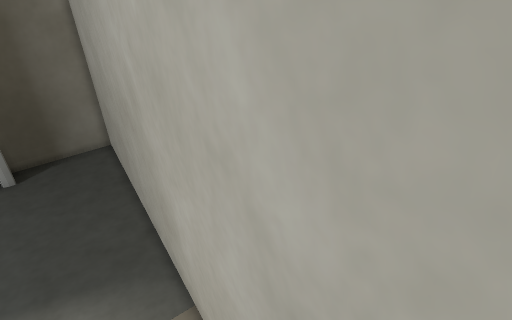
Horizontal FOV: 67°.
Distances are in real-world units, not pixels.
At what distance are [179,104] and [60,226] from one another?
1125 mm

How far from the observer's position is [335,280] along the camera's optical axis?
340 mm

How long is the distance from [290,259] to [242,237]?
0.446ft

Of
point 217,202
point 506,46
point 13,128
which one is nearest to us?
point 506,46

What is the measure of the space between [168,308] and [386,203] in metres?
1.035

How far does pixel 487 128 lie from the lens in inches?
6.80

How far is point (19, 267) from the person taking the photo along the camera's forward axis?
4.290ft

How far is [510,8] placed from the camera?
0.490 feet

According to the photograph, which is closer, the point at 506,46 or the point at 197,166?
the point at 506,46

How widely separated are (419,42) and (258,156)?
0.234 meters

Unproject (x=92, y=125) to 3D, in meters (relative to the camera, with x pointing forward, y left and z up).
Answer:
(1.917, 0.816, 0.172)

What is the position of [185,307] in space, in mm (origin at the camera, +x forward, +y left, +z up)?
(1135, 208, -436)

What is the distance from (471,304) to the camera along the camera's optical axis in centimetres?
21.3

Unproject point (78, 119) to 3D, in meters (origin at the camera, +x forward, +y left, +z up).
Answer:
(1.870, 0.864, 0.197)

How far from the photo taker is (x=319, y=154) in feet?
0.984

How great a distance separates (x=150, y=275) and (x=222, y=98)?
0.968 metres

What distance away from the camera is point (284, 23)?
0.287 m

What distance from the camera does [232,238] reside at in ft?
1.912

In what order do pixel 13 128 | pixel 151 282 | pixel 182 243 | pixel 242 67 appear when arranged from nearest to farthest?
pixel 242 67 → pixel 182 243 → pixel 151 282 → pixel 13 128

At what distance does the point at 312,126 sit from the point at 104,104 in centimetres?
155.5

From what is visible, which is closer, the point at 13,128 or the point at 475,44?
the point at 475,44

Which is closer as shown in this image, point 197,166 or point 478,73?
point 478,73

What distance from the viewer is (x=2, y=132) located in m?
1.729
